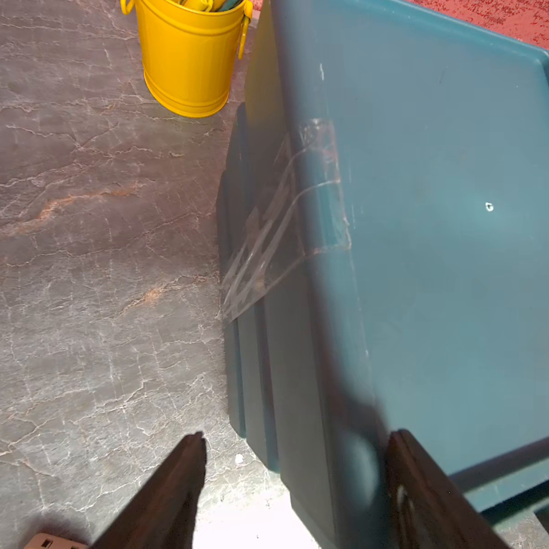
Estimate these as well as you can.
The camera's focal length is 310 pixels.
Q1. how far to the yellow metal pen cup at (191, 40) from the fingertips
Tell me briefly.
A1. Approximately 0.302 metres.

